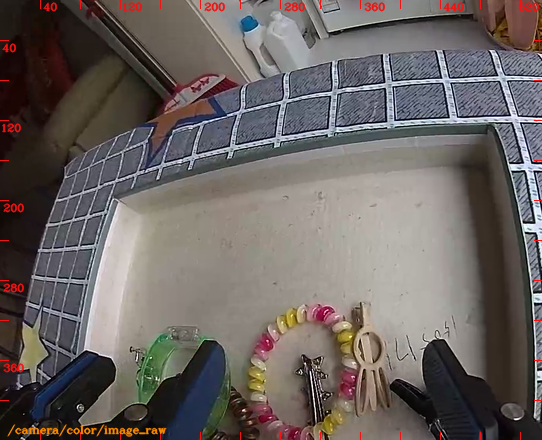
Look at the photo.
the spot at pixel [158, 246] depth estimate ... 0.265 m
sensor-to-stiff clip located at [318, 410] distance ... 0.142 m
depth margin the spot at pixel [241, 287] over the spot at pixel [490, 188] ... 0.053 m
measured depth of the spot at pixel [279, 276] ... 0.196 m
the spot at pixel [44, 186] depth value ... 1.088 m
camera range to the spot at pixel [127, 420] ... 0.067 m
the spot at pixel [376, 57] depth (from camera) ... 0.236 m
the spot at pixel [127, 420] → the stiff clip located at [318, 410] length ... 0.105 m
